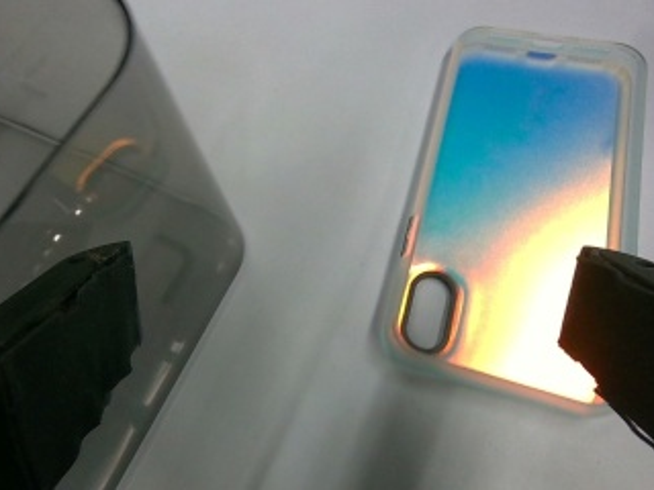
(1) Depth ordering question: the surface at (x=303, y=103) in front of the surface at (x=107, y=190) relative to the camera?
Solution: no
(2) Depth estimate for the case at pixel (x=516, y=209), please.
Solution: 16.6 cm
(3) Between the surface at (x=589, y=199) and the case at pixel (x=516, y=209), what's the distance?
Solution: 2.7 cm
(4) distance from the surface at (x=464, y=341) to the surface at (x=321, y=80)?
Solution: 12.5 cm
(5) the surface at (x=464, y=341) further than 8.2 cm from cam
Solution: yes
